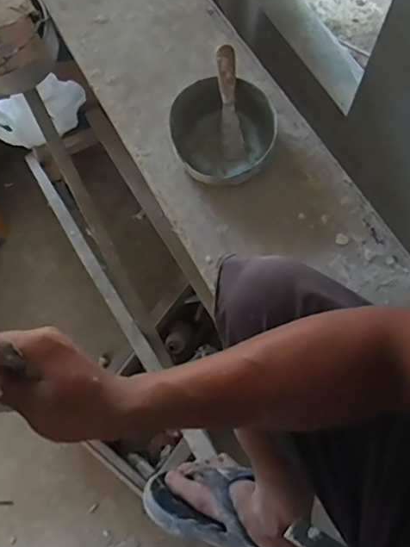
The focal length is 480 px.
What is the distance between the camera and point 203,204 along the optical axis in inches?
28.13

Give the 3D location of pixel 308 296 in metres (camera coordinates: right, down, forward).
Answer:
(0.095, 0.019, 0.437)

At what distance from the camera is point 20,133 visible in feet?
3.770

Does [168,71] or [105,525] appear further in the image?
[105,525]

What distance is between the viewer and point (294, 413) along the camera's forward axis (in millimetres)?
392

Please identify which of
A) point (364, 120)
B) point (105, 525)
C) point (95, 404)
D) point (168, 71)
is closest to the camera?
point (95, 404)

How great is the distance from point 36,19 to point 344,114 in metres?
0.979

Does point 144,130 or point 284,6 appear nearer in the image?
point 144,130

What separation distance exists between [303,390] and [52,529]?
69.73 inches

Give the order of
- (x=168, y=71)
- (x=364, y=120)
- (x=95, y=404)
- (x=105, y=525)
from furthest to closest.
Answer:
(x=105, y=525) → (x=364, y=120) → (x=168, y=71) → (x=95, y=404)

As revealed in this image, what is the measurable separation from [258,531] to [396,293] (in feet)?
1.199

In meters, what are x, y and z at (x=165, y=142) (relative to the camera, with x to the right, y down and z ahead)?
(-0.062, -0.212, 0.752)

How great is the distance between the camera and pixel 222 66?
69.1 cm

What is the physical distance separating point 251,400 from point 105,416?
0.112 m

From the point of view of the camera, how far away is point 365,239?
679 mm

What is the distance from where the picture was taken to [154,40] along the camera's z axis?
0.812m

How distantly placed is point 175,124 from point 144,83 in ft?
0.466

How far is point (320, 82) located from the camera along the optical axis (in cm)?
152.1

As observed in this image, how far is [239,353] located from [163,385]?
6.4cm

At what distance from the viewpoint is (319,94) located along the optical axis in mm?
1554

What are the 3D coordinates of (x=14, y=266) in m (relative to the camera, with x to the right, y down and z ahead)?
(-0.819, -0.041, 2.108)

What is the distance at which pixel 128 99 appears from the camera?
76.9cm
